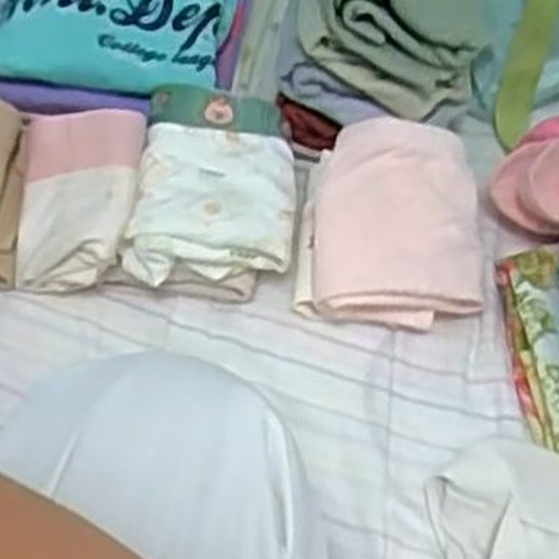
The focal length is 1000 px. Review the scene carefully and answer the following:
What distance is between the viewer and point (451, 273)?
52.4cm

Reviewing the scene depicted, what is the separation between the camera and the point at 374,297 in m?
0.522

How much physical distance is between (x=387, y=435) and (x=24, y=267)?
0.724 ft

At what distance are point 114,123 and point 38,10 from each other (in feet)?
0.365

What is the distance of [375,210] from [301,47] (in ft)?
0.340

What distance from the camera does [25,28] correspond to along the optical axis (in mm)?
615

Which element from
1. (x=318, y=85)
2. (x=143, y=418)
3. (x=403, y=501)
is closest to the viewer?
(x=143, y=418)

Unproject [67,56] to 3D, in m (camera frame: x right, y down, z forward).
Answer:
(-0.124, -0.131, 0.598)

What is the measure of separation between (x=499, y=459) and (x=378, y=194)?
0.152 m

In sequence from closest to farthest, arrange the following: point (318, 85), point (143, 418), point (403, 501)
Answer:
point (143, 418) → point (403, 501) → point (318, 85)

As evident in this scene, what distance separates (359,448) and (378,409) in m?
0.024

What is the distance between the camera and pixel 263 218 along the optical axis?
535 mm

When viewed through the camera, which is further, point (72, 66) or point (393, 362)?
point (72, 66)

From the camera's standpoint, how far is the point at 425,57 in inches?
21.71

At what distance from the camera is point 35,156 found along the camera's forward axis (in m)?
0.575

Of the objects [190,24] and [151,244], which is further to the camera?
[190,24]

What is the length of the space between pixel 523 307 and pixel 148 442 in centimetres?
23.5

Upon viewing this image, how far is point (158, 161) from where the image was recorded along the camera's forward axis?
578mm

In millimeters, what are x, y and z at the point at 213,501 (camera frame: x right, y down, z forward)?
(-25, 83, 372)

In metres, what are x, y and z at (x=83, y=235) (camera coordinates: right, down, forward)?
(-0.103, -0.023, 0.532)

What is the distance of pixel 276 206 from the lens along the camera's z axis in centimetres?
54.3

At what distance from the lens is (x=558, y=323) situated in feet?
1.721

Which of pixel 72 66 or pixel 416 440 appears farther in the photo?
pixel 72 66
